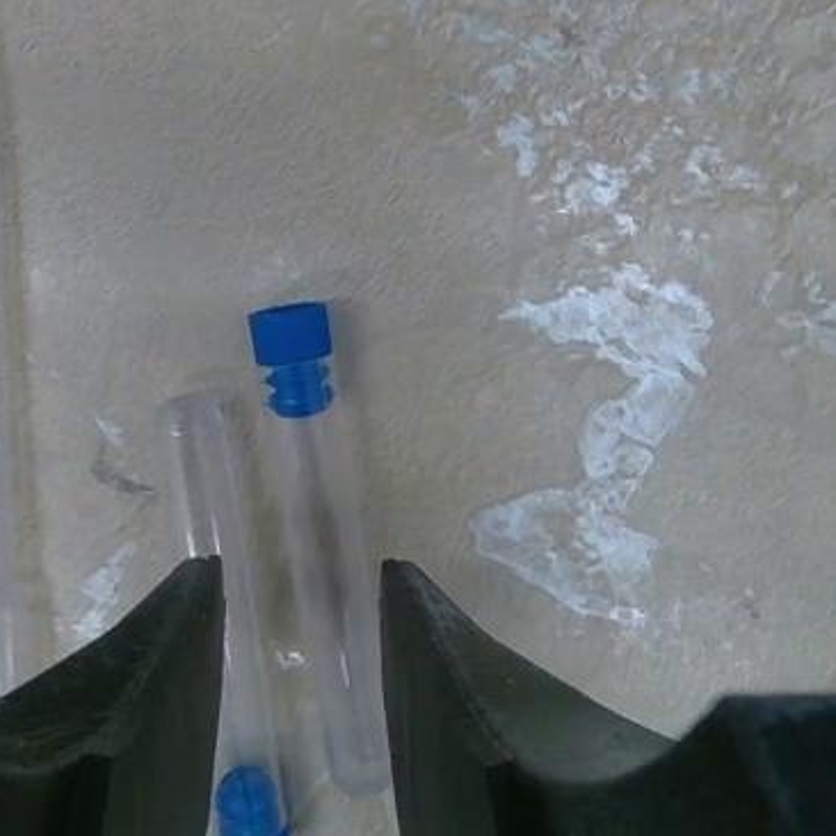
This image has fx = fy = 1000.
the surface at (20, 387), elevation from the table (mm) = 0
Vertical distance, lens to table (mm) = 165
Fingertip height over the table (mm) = 24
